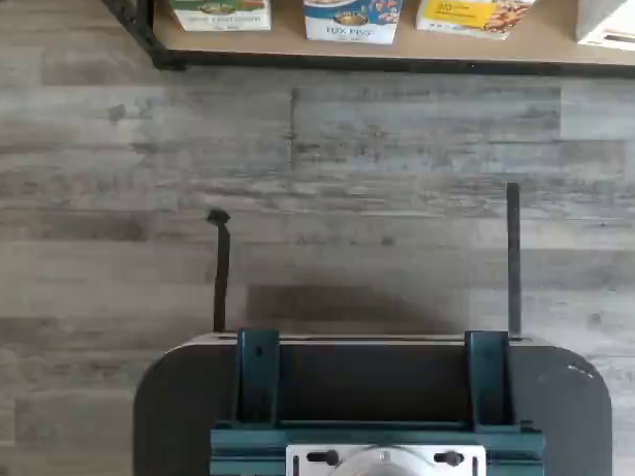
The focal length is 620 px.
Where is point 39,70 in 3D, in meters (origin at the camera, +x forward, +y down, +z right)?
(1.014, -0.267, -0.444)

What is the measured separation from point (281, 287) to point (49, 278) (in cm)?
36.9

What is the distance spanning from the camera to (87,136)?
1.007 metres

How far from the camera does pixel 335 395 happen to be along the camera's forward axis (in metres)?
0.649

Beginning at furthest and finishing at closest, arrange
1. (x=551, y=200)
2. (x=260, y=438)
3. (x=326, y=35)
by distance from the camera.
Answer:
(x=551, y=200) → (x=326, y=35) → (x=260, y=438)

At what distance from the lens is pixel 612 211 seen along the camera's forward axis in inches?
38.08

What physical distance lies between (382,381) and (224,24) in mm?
546

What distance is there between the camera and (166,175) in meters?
0.999

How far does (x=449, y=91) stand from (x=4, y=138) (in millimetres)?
712

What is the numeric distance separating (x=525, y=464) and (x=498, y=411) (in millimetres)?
54

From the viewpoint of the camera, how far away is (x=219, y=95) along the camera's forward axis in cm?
100.0

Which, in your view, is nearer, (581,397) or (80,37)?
(581,397)

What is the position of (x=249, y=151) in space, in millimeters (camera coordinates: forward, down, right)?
(994, -138, -108)

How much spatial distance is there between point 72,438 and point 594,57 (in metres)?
0.981

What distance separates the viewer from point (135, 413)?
662 mm

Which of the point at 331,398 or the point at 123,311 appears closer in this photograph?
the point at 331,398

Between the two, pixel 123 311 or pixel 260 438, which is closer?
pixel 260 438

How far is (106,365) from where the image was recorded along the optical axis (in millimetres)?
993

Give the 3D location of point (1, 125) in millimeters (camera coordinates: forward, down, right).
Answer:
(1014, -179, -505)

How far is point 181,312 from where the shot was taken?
39.07 inches

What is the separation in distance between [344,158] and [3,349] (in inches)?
24.39

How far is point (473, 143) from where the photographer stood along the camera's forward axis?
98.0cm

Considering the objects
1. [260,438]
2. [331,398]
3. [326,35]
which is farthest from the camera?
[326,35]
